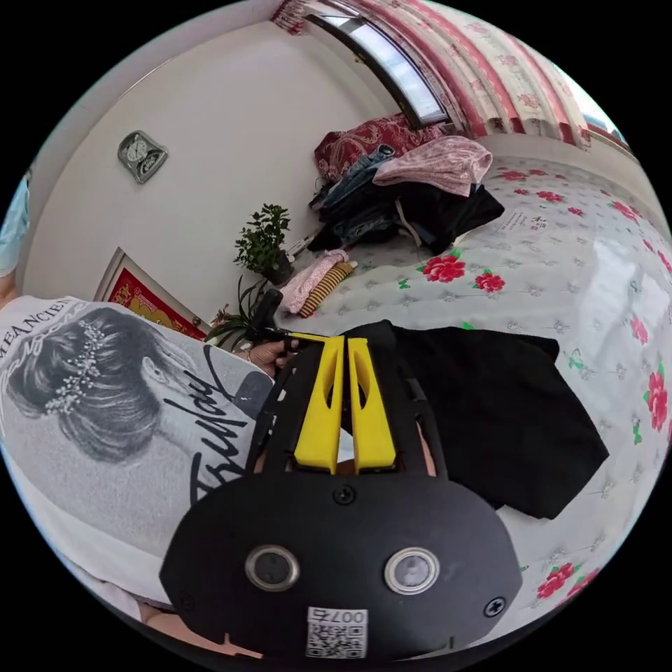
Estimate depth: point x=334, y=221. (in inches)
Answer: 39.4 in
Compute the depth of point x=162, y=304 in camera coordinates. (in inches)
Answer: 60.8 in
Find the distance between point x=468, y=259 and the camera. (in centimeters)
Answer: 59.7 cm
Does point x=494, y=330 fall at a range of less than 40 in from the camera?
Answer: yes
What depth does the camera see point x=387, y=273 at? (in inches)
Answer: 32.0 in
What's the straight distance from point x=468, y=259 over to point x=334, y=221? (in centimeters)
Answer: 74.7 cm
